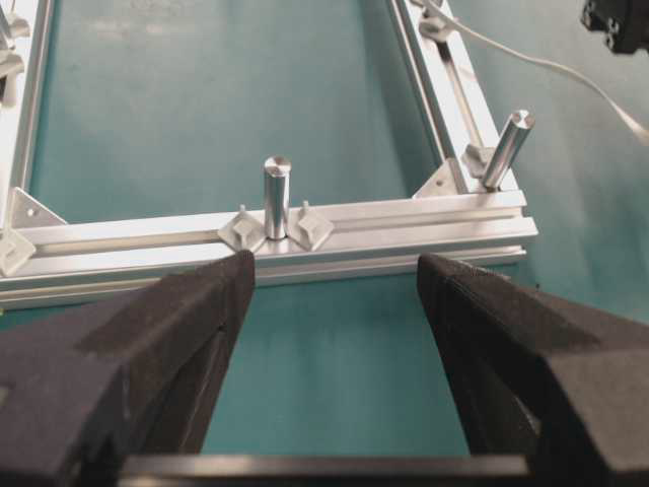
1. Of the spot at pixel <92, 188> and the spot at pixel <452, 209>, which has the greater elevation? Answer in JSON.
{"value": "spot at pixel <452, 209>"}
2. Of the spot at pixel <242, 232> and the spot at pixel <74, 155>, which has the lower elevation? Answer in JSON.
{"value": "spot at pixel <74, 155>"}
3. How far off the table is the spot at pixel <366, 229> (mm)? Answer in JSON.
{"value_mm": 26}
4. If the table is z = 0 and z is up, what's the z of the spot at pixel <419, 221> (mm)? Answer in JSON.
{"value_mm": 27}
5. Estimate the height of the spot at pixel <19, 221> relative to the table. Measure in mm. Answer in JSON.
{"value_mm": 23}
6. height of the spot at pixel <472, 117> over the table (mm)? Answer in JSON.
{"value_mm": 30}
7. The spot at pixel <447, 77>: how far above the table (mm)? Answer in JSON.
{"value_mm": 29}
